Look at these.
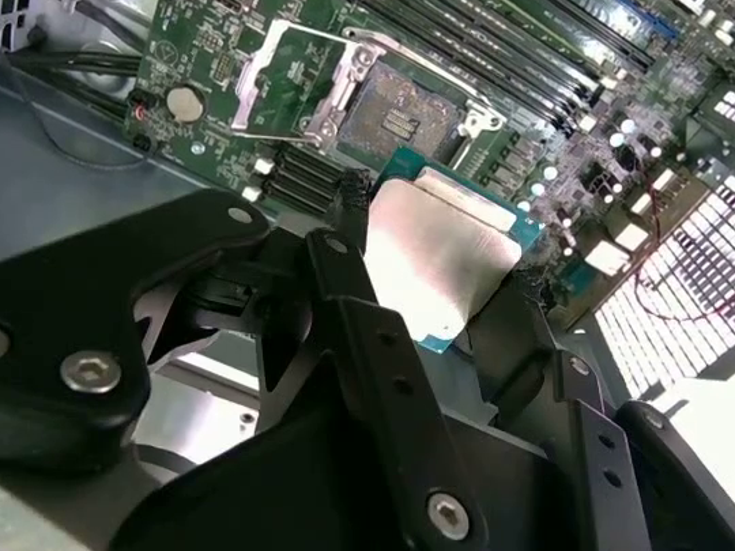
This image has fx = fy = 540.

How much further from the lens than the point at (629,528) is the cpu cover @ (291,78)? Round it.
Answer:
around 0.24 meters
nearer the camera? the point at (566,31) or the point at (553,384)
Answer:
the point at (553,384)
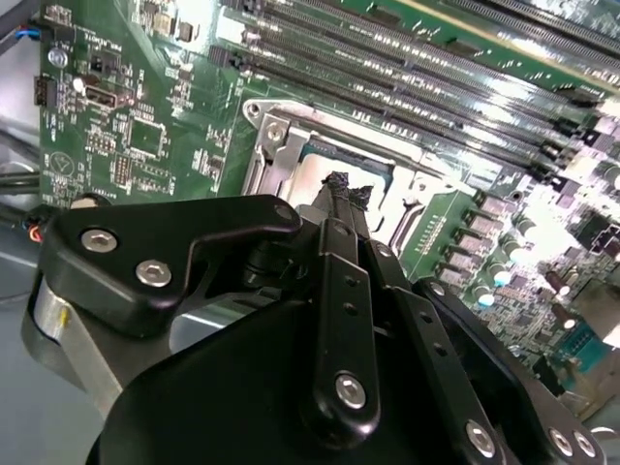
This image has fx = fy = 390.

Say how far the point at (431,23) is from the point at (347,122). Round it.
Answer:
around 0.05 meters
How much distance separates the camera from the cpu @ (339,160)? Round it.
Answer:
around 0.17 meters
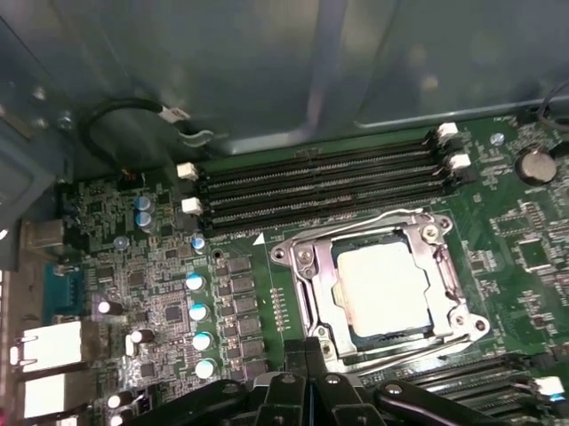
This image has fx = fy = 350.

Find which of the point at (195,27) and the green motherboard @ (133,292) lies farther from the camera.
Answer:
the green motherboard @ (133,292)
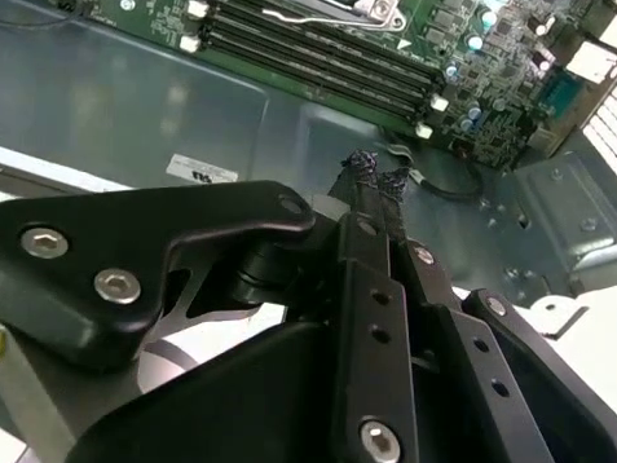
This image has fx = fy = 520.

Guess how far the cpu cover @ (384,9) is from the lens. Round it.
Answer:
around 0.28 meters
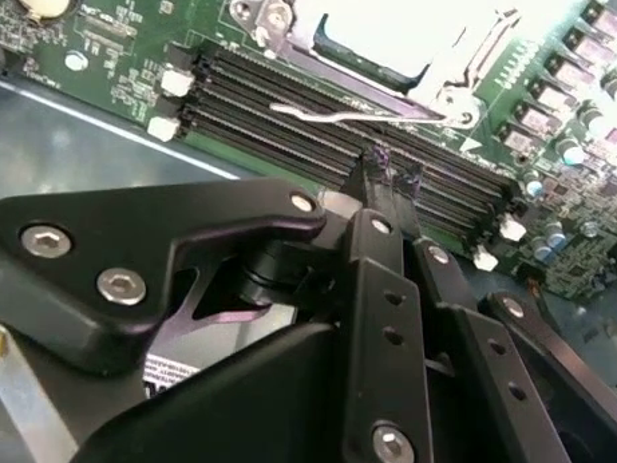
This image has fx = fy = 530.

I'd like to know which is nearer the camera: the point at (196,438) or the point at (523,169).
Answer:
the point at (196,438)
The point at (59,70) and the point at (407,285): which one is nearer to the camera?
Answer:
the point at (407,285)
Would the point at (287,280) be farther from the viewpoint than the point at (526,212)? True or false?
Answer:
false
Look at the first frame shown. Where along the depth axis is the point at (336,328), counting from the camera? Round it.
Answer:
around 0.09 meters
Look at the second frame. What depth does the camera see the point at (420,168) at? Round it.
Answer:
around 0.17 meters
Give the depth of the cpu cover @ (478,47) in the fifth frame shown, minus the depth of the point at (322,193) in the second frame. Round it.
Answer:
0.03 meters
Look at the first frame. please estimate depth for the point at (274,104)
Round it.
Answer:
around 0.32 meters
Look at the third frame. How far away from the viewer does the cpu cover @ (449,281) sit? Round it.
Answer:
around 0.18 meters
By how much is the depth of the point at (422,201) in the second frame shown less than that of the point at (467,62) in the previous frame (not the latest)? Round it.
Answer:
0.13 meters
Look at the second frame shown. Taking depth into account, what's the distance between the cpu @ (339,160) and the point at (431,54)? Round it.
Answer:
around 0.05 meters
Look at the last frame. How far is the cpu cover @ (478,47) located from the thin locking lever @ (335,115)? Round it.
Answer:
around 0.06 meters
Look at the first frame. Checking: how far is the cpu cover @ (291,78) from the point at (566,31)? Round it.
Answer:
around 0.15 meters
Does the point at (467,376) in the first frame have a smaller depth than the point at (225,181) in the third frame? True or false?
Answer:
false
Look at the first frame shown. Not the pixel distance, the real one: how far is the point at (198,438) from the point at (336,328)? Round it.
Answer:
around 0.35 meters
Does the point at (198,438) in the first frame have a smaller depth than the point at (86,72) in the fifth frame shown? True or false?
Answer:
false
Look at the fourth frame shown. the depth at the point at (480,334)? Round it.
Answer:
around 0.10 meters
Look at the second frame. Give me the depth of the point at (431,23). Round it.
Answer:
around 0.14 meters
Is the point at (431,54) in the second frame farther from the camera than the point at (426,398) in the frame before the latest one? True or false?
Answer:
true
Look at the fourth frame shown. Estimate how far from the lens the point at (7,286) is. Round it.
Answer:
around 0.07 meters
